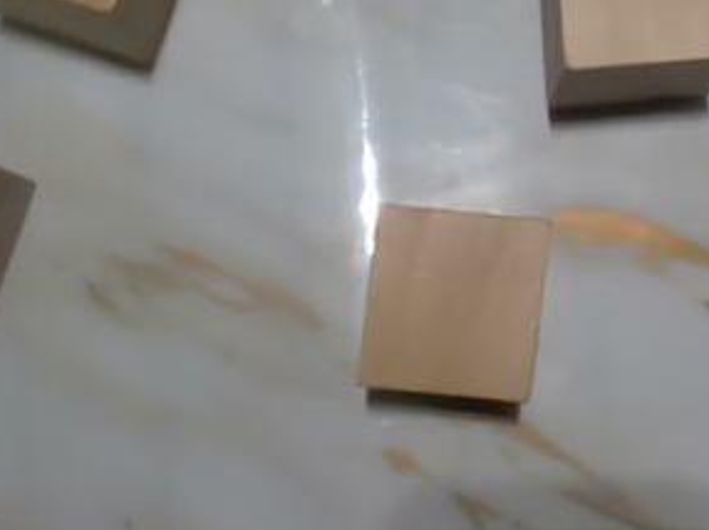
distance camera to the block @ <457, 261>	29.9 cm
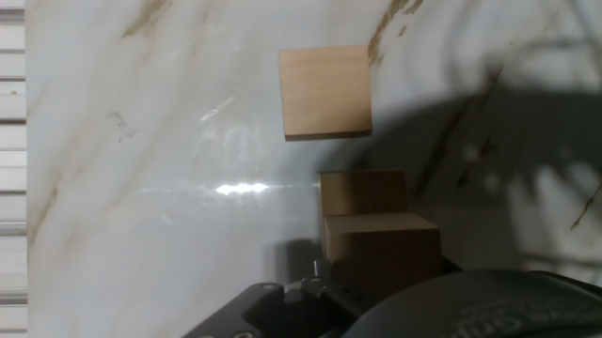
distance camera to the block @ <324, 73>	23.7 cm
